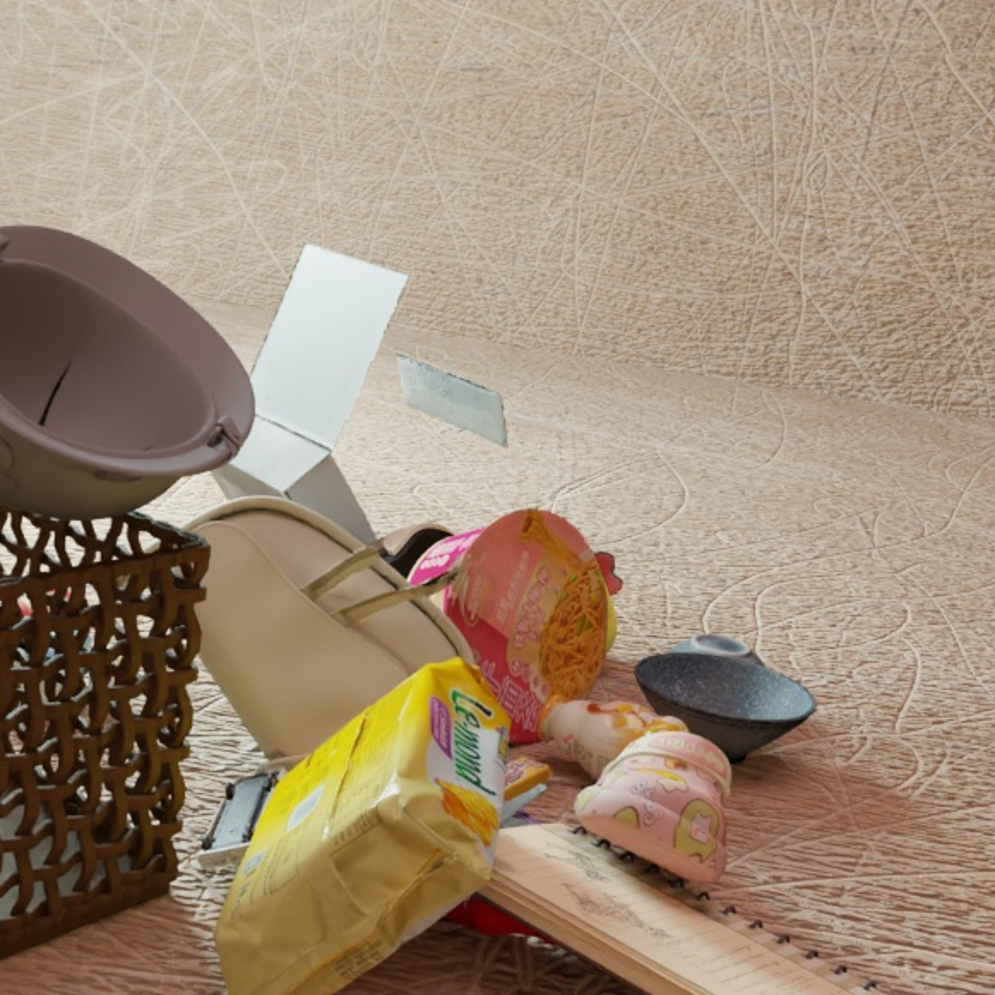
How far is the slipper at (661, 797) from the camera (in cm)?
97.0
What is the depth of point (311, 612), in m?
1.015
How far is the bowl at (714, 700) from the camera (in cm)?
120.8
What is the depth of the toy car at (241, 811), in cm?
96.9
